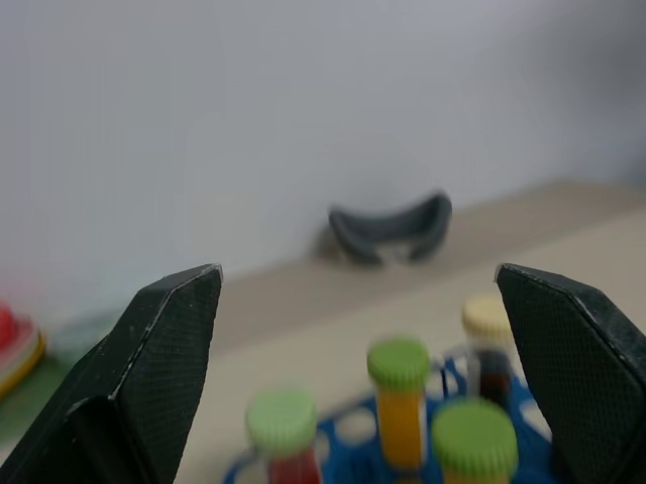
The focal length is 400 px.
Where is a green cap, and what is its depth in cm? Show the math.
Pixel: (474, 436)
Edge pixels: (432, 438), (515, 438)
Apparent span = 515 - 432 = 83 px
True span ~ 3.2 cm
Distance from the camera = focal length * true span / apparent span = 400 * 3.2 / 83 = 15.4 cm
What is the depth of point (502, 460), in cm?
15.2
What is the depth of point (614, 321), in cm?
6.6
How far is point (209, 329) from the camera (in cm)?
9.2
